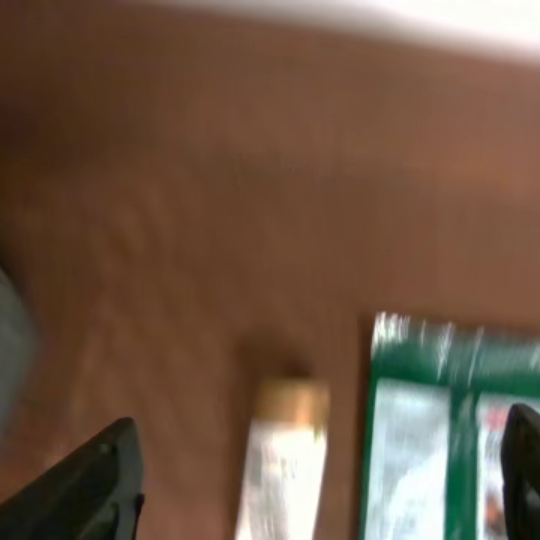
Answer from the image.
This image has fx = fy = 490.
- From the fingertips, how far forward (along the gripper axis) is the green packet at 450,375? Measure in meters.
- About 0.203 metres.
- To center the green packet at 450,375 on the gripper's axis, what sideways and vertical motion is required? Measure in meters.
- 0.098 metres to the right and 0.144 metres down.
